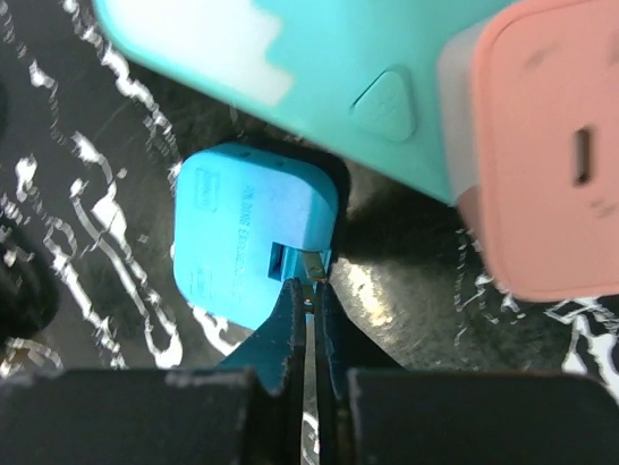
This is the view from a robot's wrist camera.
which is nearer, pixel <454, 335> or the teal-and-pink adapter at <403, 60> The teal-and-pink adapter at <403, 60> is closer to the camera.
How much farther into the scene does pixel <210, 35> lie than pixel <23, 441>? About 6.8 cm.
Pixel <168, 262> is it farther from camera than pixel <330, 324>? yes
